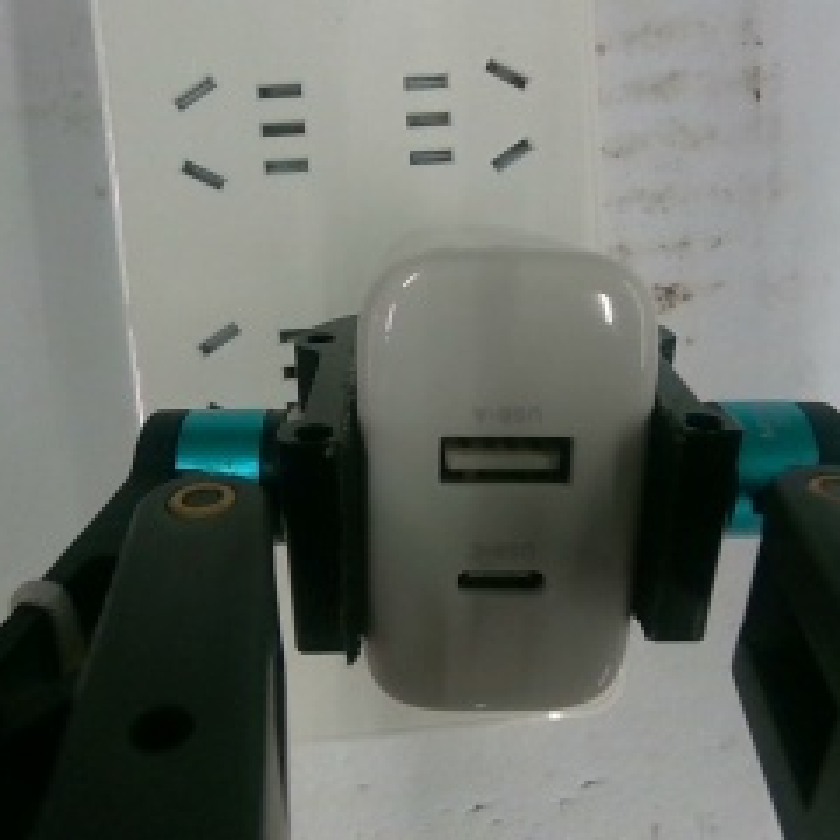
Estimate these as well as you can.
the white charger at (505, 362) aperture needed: 3.3 cm
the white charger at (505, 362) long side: 6.1 cm
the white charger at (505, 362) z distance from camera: 8.8 cm
